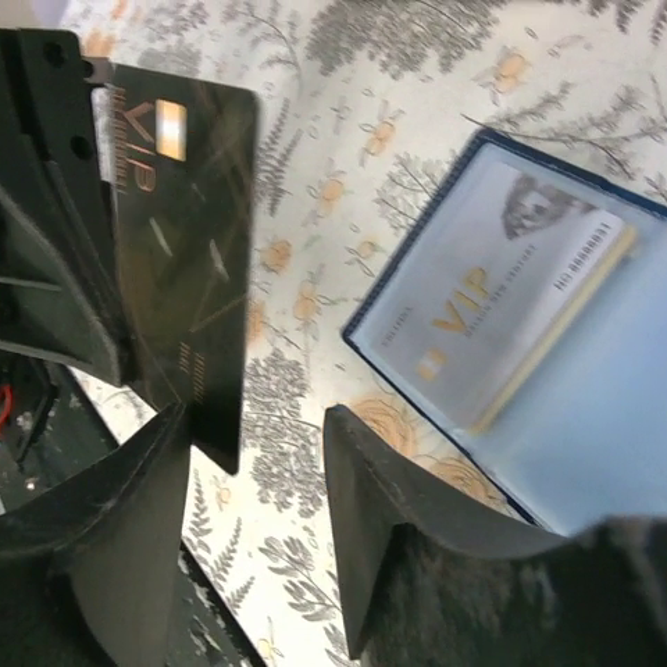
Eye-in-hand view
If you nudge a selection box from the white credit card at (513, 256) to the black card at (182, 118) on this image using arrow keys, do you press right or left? left
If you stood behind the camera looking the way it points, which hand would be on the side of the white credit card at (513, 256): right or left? right
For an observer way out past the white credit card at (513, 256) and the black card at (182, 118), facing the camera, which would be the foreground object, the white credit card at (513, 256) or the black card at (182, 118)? the white credit card
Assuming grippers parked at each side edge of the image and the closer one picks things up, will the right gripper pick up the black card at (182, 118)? no
